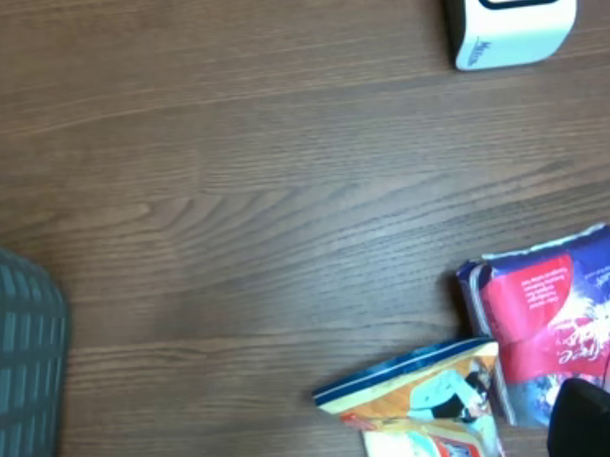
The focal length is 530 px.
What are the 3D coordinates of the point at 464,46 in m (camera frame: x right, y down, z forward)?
(0.136, -0.156, 0.464)

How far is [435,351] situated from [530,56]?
275 mm

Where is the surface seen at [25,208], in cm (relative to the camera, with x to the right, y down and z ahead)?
(-26.0, -1.8, 47.3)

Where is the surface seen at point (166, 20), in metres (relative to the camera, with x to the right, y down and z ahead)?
(-0.136, -0.203, 0.506)

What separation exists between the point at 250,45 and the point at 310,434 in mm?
356

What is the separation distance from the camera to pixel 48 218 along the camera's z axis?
47.2 cm

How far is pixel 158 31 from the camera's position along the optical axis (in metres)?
0.504

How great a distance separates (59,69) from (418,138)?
1.143ft

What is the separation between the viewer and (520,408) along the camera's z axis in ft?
1.315

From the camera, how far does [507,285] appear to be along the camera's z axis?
39.5 centimetres

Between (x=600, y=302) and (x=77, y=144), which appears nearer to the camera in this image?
(x=600, y=302)

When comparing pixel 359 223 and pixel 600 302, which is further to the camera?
pixel 359 223

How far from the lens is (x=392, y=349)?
0.457 metres

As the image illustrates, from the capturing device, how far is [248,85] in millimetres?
496

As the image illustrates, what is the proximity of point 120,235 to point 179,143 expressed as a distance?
0.328ft

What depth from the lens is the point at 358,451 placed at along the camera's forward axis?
1.452 ft

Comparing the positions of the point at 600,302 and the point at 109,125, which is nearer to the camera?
the point at 600,302

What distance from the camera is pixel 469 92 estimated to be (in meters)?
0.497

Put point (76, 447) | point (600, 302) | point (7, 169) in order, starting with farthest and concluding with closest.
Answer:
point (7, 169) → point (76, 447) → point (600, 302)

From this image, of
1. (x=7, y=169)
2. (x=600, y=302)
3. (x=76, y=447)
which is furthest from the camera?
(x=7, y=169)

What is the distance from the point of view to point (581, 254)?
0.405 m

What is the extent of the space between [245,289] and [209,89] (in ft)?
0.626

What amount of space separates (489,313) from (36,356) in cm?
32.6
